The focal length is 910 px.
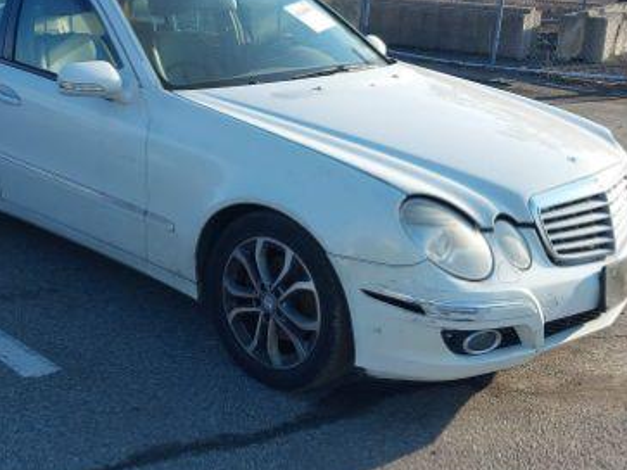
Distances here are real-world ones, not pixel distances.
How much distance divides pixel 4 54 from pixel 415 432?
284 centimetres

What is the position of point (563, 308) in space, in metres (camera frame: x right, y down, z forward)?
(0.91, 0.27, 3.39)

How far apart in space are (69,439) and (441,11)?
12.4 metres

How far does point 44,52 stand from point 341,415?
7.65 ft

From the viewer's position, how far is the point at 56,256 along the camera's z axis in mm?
4991

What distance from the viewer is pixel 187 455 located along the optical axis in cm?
320

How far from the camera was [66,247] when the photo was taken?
202 inches

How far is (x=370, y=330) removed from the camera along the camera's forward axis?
129 inches

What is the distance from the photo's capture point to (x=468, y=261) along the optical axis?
10.5ft

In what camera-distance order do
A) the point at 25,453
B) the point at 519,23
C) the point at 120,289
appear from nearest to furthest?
the point at 25,453 → the point at 120,289 → the point at 519,23

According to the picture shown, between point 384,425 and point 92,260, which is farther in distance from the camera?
point 92,260

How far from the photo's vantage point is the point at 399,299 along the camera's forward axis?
3.17 metres

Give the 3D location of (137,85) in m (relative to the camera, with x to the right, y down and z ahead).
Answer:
(-0.78, -0.66, 3.95)

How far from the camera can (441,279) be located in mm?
3149

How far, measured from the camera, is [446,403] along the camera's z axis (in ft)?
12.0

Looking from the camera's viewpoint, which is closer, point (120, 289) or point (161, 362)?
point (161, 362)

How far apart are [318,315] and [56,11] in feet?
7.15

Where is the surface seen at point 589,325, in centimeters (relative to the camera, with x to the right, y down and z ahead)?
(105, 34, 356)

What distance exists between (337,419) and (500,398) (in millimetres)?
687

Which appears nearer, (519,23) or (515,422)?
(515,422)

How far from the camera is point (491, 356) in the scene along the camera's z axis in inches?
130

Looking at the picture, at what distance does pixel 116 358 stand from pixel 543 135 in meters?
2.06

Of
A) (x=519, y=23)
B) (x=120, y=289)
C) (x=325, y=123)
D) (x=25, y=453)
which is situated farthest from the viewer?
(x=519, y=23)
